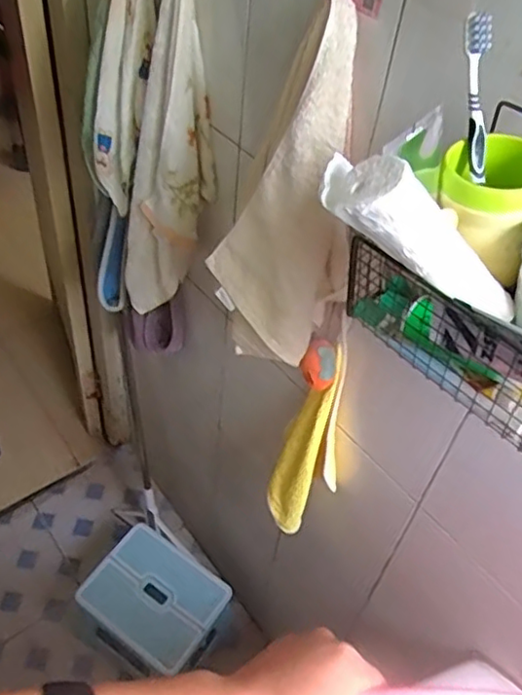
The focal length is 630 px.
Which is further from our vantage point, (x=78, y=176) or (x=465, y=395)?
(x=78, y=176)

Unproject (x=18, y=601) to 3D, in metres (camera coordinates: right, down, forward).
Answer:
(-0.575, 0.599, 1.501)

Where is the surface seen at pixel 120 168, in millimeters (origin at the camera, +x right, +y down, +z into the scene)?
(-207, -263, 902)

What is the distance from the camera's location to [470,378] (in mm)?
432

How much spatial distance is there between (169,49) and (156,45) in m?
0.026

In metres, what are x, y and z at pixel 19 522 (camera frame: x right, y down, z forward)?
(-0.586, 0.424, 1.531)

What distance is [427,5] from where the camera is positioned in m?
0.513

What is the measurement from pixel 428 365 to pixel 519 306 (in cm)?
7.6

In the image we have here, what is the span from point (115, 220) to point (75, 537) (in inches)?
35.35

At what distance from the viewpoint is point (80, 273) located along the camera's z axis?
1411mm

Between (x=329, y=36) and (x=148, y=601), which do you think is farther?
(x=148, y=601)

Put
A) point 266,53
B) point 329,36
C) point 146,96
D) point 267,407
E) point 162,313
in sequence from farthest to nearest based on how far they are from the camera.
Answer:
1. point 267,407
2. point 162,313
3. point 146,96
4. point 266,53
5. point 329,36

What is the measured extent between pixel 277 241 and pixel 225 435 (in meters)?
0.879

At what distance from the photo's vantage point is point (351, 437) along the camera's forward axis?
860 mm

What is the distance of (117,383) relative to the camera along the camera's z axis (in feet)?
5.161

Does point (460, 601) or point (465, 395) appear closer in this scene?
point (465, 395)

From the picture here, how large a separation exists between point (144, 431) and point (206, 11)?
41.88 inches

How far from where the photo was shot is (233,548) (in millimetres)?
1587

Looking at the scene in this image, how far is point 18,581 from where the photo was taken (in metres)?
1.502

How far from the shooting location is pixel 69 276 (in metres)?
1.403

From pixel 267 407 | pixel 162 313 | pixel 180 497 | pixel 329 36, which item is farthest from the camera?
pixel 180 497

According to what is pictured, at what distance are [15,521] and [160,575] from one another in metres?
0.431

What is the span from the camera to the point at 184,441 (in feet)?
5.134
